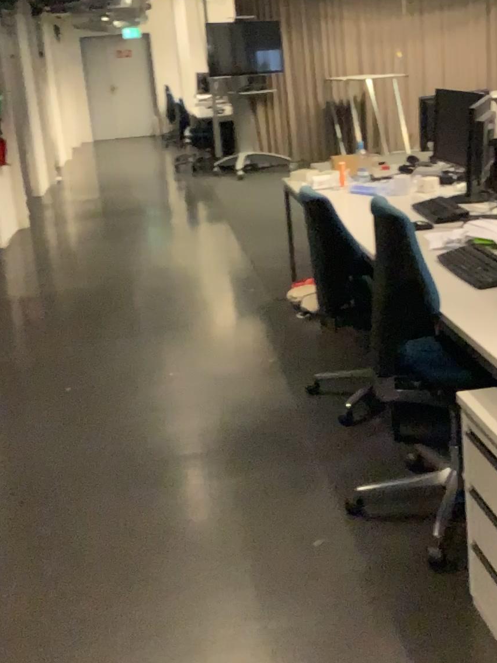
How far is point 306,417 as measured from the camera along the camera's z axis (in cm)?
399

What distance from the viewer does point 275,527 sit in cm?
312

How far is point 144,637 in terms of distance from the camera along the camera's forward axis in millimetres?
2619

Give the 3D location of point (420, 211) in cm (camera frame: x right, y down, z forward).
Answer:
(78, -54, 417)

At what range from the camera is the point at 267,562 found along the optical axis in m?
2.92

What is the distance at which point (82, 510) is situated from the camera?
11.1 feet

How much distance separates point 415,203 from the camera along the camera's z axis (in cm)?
440

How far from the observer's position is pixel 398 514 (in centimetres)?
303

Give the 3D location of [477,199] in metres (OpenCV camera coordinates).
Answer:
(1.10, -0.63, 4.42)

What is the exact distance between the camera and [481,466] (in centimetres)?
236

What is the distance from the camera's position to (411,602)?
2.65 metres
